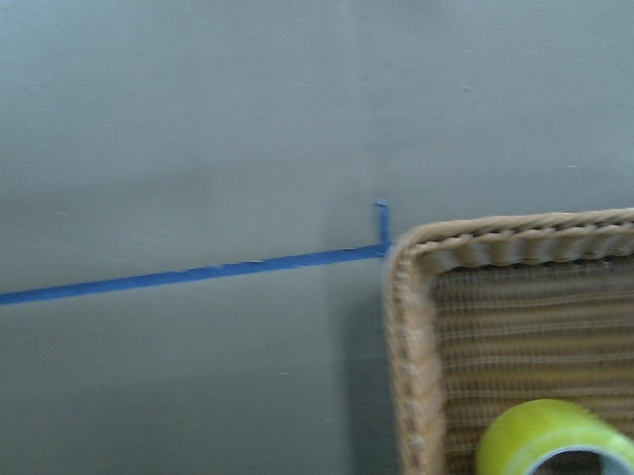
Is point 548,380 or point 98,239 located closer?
point 548,380

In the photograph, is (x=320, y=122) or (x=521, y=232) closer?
(x=521, y=232)

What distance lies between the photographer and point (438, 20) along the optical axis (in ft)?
1.135

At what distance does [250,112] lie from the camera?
0.362 meters

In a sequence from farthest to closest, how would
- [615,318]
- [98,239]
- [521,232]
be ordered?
[98,239]
[615,318]
[521,232]

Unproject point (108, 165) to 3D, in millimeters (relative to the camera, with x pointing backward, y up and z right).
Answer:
(-374, 61, -170)

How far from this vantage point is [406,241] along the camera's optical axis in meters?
0.287

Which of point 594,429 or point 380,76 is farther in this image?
point 380,76

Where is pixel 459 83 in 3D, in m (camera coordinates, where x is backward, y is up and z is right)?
(-0.346, 0.118, 0.106)

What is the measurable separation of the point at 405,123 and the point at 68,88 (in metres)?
0.273

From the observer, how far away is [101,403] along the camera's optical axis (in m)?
0.381

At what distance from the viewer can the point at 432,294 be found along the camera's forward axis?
33.8 centimetres

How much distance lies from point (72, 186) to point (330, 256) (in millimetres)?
219

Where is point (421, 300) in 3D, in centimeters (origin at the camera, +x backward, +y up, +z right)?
(-32.1, -4.2, 7.2)

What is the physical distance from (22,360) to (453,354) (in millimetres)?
352

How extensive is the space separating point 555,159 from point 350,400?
0.239m

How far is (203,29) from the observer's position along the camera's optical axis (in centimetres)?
36.3

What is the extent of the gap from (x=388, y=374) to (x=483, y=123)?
0.204 m

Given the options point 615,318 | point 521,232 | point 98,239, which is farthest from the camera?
point 98,239

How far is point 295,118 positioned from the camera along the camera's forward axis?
1.176 feet

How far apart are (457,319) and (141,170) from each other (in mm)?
272

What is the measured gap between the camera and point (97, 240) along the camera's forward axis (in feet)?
1.236

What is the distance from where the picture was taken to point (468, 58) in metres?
0.345
